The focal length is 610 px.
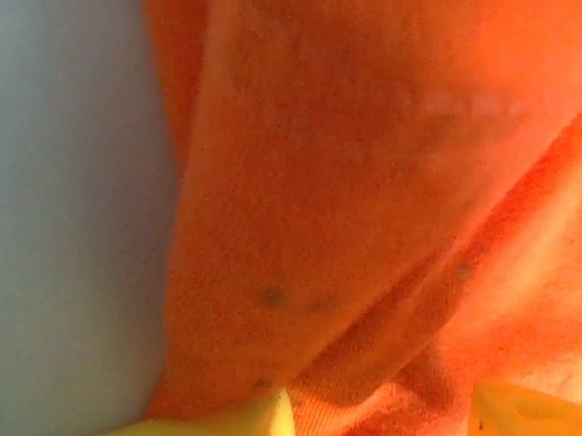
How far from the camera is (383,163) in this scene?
0.222 feet

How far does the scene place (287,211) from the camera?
6.9 cm

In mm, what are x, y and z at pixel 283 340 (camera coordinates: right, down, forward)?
(-1, 15, 77)

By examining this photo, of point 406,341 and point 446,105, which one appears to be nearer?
point 446,105

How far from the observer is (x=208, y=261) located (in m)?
0.071

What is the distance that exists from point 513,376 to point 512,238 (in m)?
0.028

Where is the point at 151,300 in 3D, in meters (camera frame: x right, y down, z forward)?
(-0.017, 0.010, 0.075)

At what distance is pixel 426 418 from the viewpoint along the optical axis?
97mm

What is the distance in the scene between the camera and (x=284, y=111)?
0.065 meters

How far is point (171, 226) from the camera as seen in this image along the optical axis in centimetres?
7.2

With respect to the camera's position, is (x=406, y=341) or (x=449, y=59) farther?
(x=406, y=341)

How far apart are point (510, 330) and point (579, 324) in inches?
0.67

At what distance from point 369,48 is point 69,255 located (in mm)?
39

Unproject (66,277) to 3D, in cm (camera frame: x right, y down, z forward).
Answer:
(-2.4, 0.6, 6.8)

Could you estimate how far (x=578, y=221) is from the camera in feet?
0.333

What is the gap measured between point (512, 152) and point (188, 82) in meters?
0.039

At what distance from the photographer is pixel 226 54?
63 millimetres

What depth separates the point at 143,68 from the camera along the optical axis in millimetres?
62

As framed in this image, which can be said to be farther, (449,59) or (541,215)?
(541,215)
